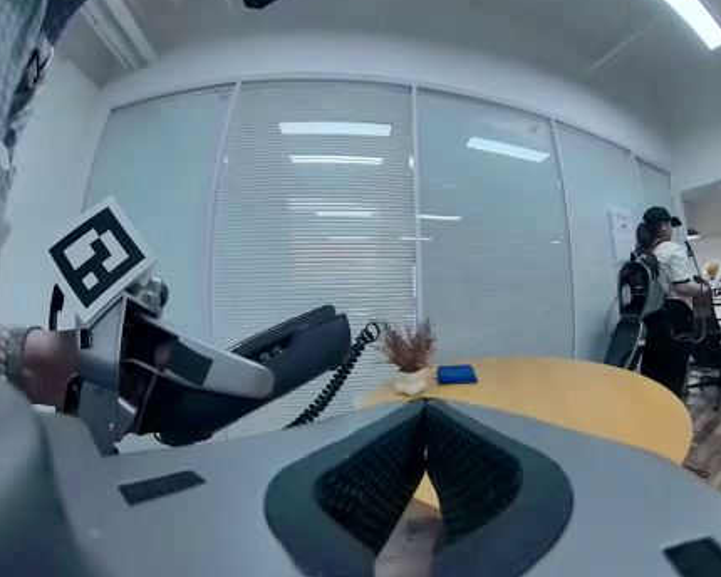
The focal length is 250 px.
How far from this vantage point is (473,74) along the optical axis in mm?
1290

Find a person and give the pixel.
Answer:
(671,262)

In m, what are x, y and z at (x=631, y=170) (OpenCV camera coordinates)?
(2.292, -1.067, 1.258)

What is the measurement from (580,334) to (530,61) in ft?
7.260

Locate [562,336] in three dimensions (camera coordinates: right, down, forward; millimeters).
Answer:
(1236, 321, 1234)

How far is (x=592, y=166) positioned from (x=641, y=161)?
0.888 meters

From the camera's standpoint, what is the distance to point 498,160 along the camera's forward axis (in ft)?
4.164

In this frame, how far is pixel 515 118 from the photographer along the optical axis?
127.8 centimetres

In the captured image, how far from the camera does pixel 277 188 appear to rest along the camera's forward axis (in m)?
1.277

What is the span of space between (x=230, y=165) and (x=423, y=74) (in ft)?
4.217

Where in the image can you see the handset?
(272,351)

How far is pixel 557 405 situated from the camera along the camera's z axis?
518 millimetres

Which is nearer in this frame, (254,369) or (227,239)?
(254,369)

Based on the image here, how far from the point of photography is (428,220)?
1.264m

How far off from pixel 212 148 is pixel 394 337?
1420mm

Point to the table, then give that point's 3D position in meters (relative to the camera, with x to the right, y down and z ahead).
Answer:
[565,400], at (0.560, 0.333, 0.529)

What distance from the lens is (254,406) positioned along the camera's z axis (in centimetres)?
19.5

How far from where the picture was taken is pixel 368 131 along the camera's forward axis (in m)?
1.280

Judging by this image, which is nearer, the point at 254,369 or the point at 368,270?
the point at 254,369
